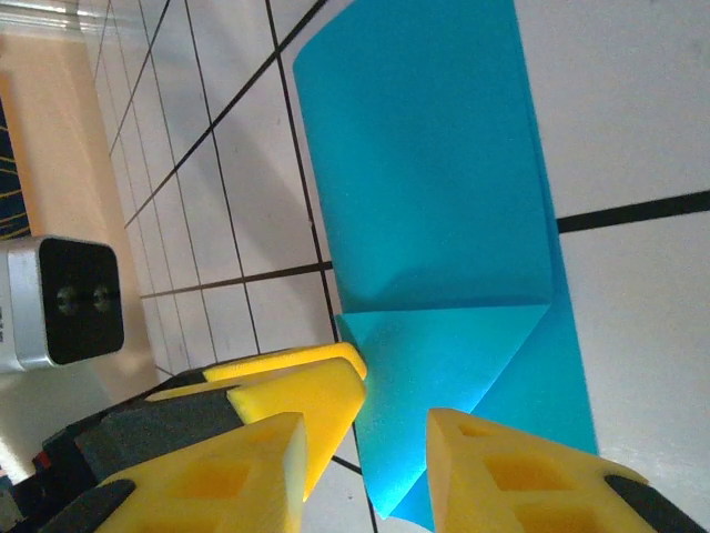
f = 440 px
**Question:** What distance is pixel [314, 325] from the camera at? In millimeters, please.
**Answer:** 220 mm

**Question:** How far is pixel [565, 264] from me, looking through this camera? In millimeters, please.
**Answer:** 109 mm

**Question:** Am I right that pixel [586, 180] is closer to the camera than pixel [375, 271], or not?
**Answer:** Yes

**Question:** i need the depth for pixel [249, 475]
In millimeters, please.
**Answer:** 66 mm

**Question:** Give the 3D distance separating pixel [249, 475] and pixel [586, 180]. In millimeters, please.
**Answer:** 94 mm

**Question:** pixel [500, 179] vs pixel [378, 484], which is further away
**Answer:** Pixel [378, 484]

